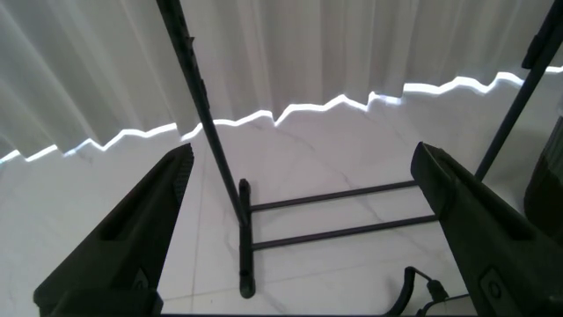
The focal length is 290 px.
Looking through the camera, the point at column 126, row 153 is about 124.4 cm away.
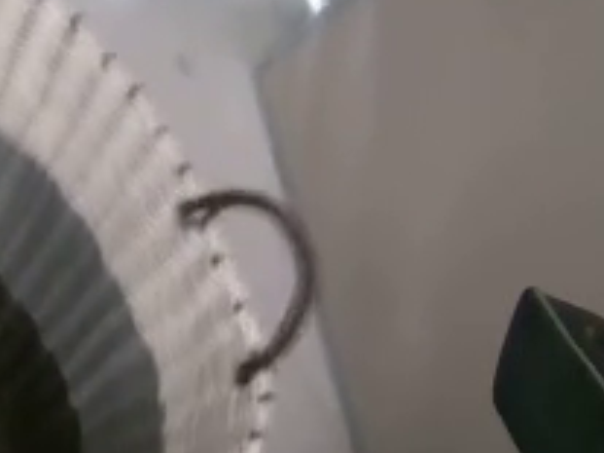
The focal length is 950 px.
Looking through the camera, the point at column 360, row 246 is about 136.3 cm away.
